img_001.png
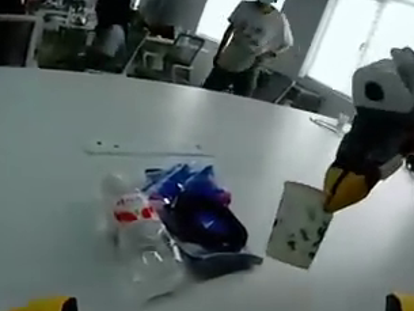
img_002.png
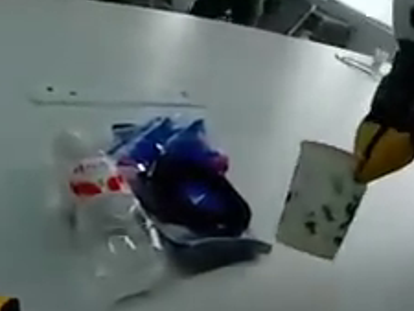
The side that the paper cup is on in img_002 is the right.
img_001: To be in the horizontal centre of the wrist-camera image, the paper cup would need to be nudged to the left.
